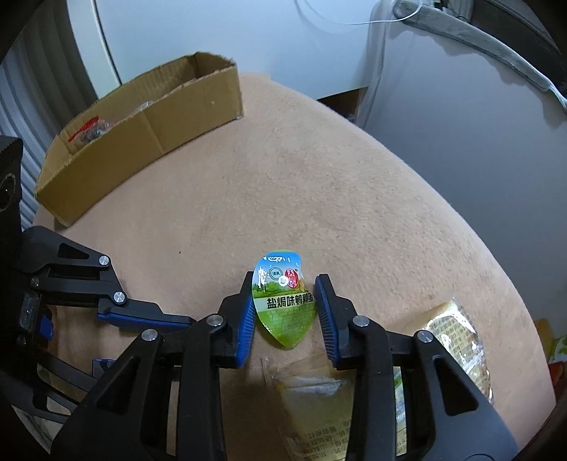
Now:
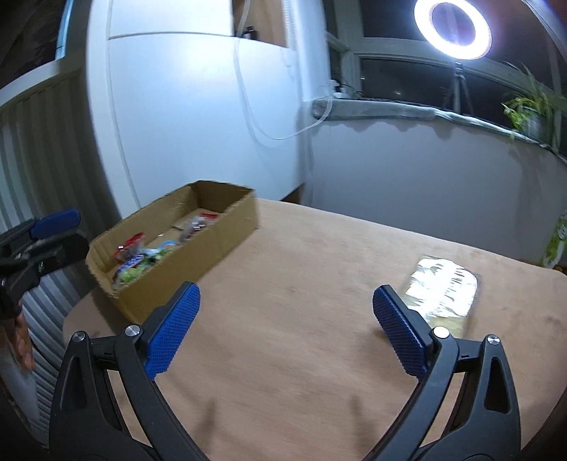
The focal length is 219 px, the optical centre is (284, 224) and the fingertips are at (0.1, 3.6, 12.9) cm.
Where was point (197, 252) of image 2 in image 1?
[121, 144]
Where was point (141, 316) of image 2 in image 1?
[68, 220]
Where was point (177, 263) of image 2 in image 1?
[98, 155]
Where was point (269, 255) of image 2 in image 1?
[220, 161]
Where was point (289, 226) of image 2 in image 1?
[278, 125]
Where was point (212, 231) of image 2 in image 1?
[141, 116]
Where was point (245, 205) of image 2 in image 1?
[209, 84]
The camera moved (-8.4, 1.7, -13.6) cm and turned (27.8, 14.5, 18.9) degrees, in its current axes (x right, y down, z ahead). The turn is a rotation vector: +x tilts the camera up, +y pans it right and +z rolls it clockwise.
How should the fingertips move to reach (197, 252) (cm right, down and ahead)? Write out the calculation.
In image 1: (121, 144)
Lens distortion: too large to triangulate
Depth: about 24.9 cm
Right of the camera: about -10.6 cm
Down from the camera: about 3.5 cm
Offset = (right, down, depth) - fingertips = (-10.6, 3.5, 24.9) - (0.1, 3.6, 12.9) = (-10.7, -0.1, 12.0) cm
Between the fingers? no
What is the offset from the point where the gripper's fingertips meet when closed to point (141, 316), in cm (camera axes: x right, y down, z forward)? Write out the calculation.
In image 1: (68, 220)
Lens distortion: too large to triangulate
Depth: about 19.1 cm
Right of the camera: about -16.1 cm
Down from the camera: about 10.4 cm
Offset = (right, down, depth) - fingertips = (-16.1, 10.4, 19.1) - (0.1, 3.6, 12.9) = (-16.2, 6.8, 6.2) cm
Between the fingers? no
